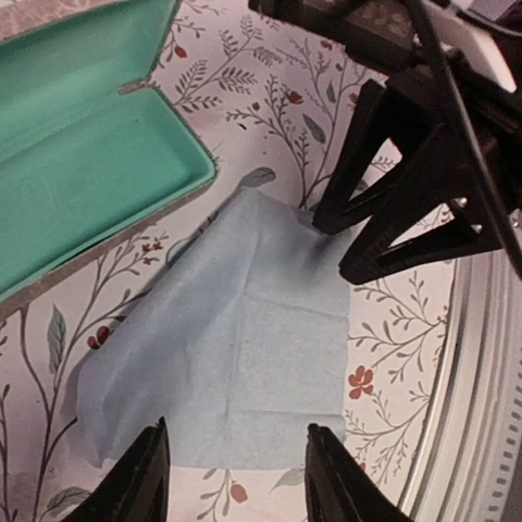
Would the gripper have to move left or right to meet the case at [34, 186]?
left
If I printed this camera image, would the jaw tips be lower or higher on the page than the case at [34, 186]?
lower
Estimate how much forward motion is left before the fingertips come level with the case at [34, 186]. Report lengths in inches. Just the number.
3.6
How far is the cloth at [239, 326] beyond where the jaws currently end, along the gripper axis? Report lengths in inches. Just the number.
3.1
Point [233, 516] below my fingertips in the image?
yes
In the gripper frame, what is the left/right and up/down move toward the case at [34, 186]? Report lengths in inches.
left 3.8 / up 2.0
